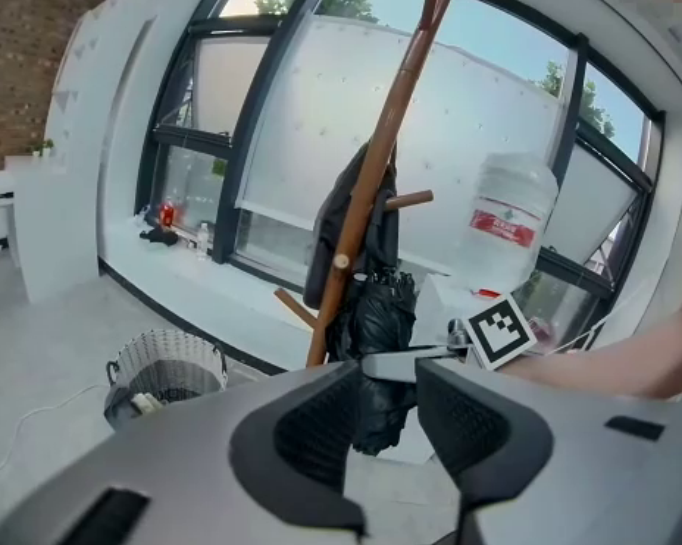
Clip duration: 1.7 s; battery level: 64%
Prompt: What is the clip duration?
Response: The clip duration is 1.7 s.

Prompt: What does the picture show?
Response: A gripper is in front of a wooden stand hung with dark items, beside large windows in a bright room.

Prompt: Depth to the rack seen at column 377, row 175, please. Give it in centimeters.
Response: 27.4 cm

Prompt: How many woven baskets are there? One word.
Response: One

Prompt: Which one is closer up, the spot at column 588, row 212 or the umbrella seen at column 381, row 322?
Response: The umbrella seen at column 381, row 322

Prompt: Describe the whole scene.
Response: A wide-angle view shows a bright room with large dark-framed windows and pale blinds. A wooden stand holding a dark bag-like item and a black umbrella is in the middle, with a big clear water bottle to its right and a woven basket on the floor to its left. Dark gripper jaws fill the foreground, and a bare arm reaches in from the right.

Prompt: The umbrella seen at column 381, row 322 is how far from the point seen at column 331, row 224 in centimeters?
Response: 15.7 cm

